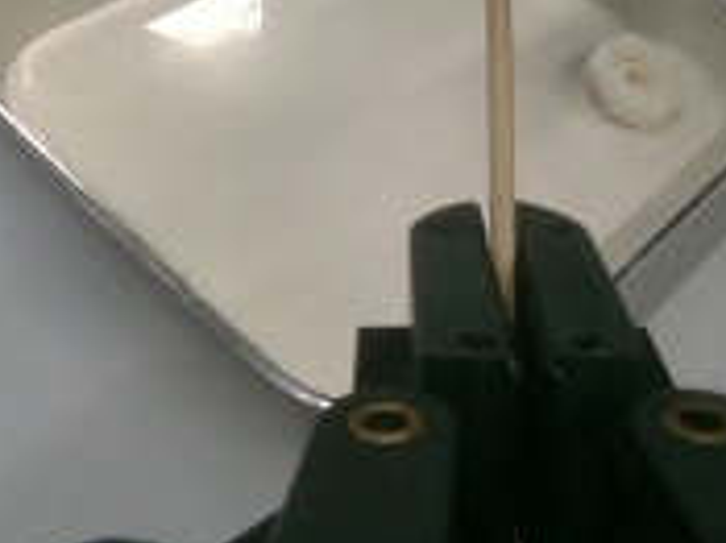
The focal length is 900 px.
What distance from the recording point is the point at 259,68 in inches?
8.38

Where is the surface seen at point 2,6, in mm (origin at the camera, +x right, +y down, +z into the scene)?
(-81, -60, 204)

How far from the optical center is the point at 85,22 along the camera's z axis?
0.720 feet

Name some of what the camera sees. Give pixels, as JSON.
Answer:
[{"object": "thin wooden skewer", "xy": [495, 105]}]

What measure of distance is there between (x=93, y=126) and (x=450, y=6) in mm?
96

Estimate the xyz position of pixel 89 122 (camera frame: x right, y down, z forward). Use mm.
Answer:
(-60, -33, 199)

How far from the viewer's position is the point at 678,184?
197 mm

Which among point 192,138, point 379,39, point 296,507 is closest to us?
point 296,507

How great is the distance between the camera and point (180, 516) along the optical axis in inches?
5.85

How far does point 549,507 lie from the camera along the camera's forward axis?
0.076 meters

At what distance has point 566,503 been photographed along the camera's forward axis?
0.075m

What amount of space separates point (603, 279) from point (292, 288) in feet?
0.318

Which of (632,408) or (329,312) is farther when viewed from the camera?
(329,312)

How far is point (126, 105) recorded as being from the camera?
0.204 metres

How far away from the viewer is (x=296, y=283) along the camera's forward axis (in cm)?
17.6

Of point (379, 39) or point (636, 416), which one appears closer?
point (636, 416)

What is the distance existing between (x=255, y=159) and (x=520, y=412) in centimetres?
12.3

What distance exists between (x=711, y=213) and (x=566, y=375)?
0.137m
